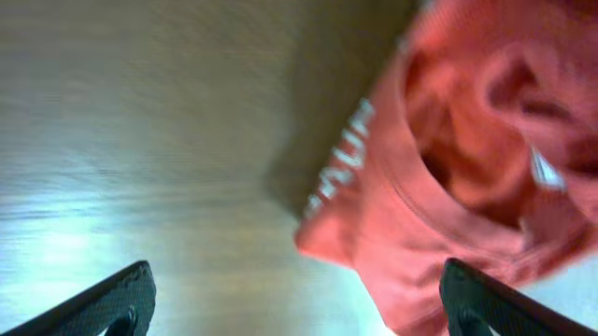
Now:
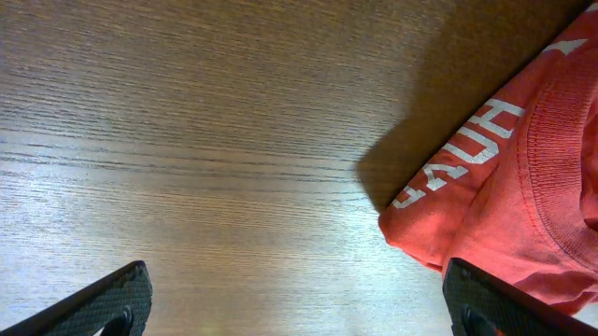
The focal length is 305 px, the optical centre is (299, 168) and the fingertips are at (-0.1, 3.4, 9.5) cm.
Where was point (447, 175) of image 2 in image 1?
[336, 180]
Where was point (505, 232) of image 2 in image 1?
[385, 227]
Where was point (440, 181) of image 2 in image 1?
[331, 187]
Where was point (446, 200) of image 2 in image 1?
[338, 204]
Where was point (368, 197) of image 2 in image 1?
[286, 211]
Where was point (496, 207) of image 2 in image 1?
[371, 205]
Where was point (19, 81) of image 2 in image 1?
out of view
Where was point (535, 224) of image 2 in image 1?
[410, 215]
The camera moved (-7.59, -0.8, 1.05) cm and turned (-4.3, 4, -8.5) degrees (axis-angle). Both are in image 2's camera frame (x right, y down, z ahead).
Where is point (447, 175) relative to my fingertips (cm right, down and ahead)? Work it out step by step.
Same point in image 1: (336, 180)
Lens distortion: small
Without the rotation = (336, 180) rotated by (4.3, -4, 8.5) degrees = (314, 161)
Parallax in x = 314 - 447 = -133 px
Pixels from centre = 314 - 299 = 15 px
Depth = (focal length · move right - pixels from centre · move ahead) / parallax = (305 · (-7.59) - 15 · 1.05) / (-133) = (-2314.95 - 15.75) / (-133) = -2330.7 / (-133) = 17.5 cm
Right of the camera = (x - centre x) · depth / focal length = (447 - 299) · 17.5 / 305 = 8.5 cm
Down from the camera = (y - centre y) · depth / focal length = (175 - 168) · 17.5 / 305 = 0.4 cm
Offset = (right, down, depth) - fingertips = (8.5, 0.4, 17.5) - (-0.1, 3.4, 9.5) = (8.6, -3.0, 8.0) cm
Would the fingertips close on that exact spot? no
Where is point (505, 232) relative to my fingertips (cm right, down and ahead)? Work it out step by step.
Same point in image 1: (385, 227)
Lens distortion: small
Without the rotation = (385, 227) rotated by (4.3, -4, 8.5) degrees = (354, 213)
Parallax in x = 354 - 505 = -151 px
Pixels from centre = 354 - 299 = 55 px
Depth = (focal length · move right - pixels from centre · move ahead) / parallax = (305 · (-7.59) - 55 · 1.05) / (-151) = (-2314.95 - 57.75) / (-151) = -2372.7 / (-151) = 15.7 cm
Right of the camera = (x - centre x) · depth / focal length = (505 - 299) · 15.7 / 305 = 10.6 cm
Down from the camera = (y - centre y) · depth / focal length = (232 - 168) · 15.7 / 305 = 3.3 cm
Offset = (right, down, depth) - fingertips = (10.6, 3.3, 15.7) - (-0.1, 3.4, 9.5) = (10.7, -0.1, 6.2) cm
Would the fingertips close on that exact spot? no
